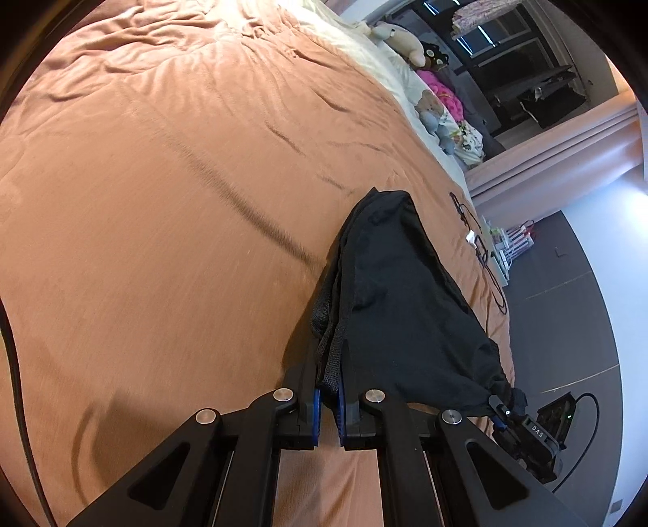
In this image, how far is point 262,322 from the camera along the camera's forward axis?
6.09 inches

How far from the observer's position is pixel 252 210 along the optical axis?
17.9cm

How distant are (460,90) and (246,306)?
183.4cm

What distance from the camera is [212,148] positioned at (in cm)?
16.8

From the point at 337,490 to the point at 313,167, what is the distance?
0.979ft

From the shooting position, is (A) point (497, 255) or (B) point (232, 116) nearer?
(B) point (232, 116)

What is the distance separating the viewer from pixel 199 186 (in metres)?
0.15

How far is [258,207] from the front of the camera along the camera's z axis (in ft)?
0.60

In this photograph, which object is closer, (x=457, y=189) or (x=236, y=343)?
(x=236, y=343)

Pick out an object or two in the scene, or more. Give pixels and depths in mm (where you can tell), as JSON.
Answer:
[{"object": "black pants", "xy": [405, 307]}, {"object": "cable", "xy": [486, 259]}, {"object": "orange-brown bedspread", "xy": [161, 223], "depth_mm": 127}]

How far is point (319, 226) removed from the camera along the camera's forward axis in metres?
0.22

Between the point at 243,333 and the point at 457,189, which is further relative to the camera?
the point at 457,189

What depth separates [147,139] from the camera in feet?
0.42

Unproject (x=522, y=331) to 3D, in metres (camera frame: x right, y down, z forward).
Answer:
(1.334, 0.334, 1.276)

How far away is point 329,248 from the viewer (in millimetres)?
221

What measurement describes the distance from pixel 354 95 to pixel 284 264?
500 mm

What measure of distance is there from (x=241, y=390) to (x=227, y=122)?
8.87 inches

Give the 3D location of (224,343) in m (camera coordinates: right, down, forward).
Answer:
(-0.058, 0.035, 0.133)
